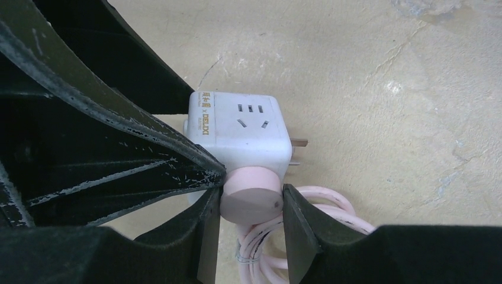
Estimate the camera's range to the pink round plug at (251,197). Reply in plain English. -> The pink round plug at (251,197) sits about 13.2cm away.
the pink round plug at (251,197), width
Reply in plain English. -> I'd say 3.1cm.
